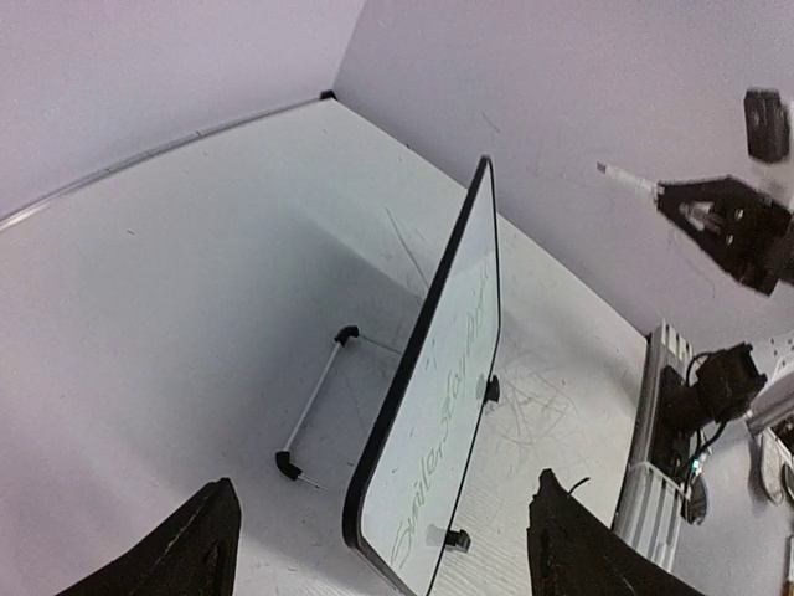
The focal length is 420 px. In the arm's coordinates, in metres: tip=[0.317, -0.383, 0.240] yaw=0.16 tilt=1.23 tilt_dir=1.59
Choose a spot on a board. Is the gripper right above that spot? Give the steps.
Board: at (428, 422)
Where the gripper would land: (340, 531)
Error right in the picture ≈ 0.053 m
Error up in the picture ≈ 0.066 m
Picture right, in the arm's axes = (cos(yaw), sin(yaw)) = (cos(0.16), sin(0.16)) = (0.987, 0.159)
Picture up, in the arm's axes = (-sin(yaw), cos(yaw)) = (-0.159, 0.987)
Move = error right × picture right + error up × picture up = 0.053 × (0.987, 0.159) + 0.066 × (-0.159, 0.987) = (0.042, 0.074) m
New position = tip + move = (0.317, -0.383) + (0.042, 0.074) = (0.359, -0.309) m
Distance to move = √(0.042² + 0.074²) = 0.085 m
Lined up (within 0.02 m)? 0.085 ≥ 0.02, so no
